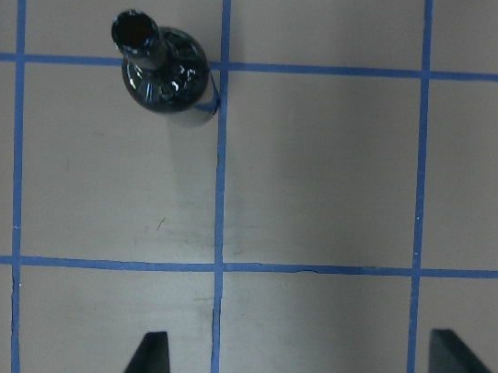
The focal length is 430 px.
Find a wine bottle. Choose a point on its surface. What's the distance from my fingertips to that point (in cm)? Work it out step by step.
Where the fingertips would meet: at (296, 340), depth ≈ 16.0 cm
Wine bottle: at (161, 71), depth ≈ 31.5 cm
Ahead = object depth - fingertip depth = 31.5 - 16.0 = 15.5 cm
Right of the fingertips ≈ -8.8 cm
Down from the fingertips ≈ -14.3 cm
Total distance = sqrt(ahead^2 + right^2 + down^2) = sqrt(15.5^2 + (-8.8)^2 + (-14.3)^2) = 22.9 cm
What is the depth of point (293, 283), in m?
0.52
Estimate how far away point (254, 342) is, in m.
0.52
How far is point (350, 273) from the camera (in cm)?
52.1
